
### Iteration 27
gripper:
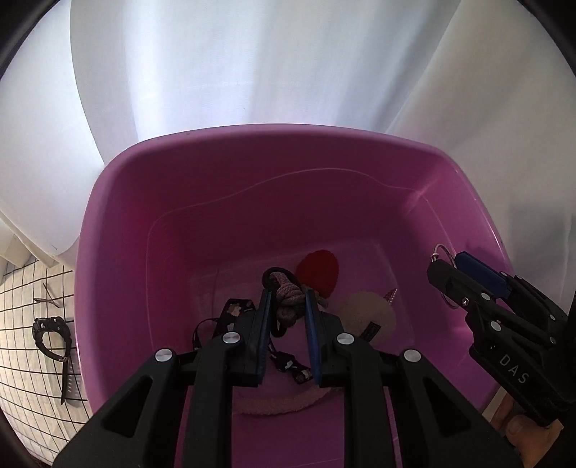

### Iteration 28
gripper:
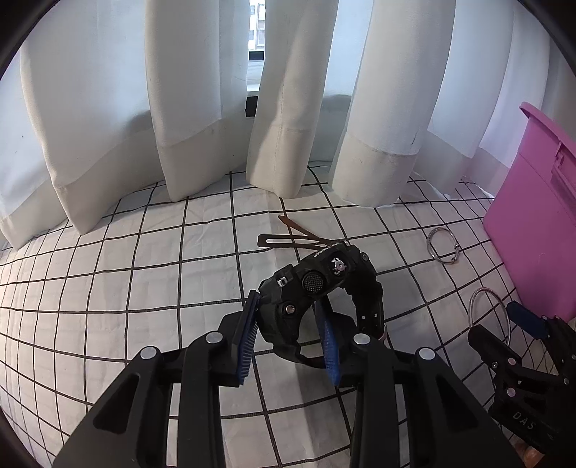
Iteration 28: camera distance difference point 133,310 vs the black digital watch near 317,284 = 3.5 cm
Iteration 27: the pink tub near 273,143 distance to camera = 14.7 cm
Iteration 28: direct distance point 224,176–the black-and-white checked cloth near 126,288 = 15.4 cm
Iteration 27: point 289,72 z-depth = 16.9 cm
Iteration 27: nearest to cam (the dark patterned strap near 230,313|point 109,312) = point 109,312
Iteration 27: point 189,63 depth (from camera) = 12.6 cm
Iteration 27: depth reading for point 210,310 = 24.4 cm
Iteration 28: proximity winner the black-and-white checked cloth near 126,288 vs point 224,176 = the black-and-white checked cloth near 126,288
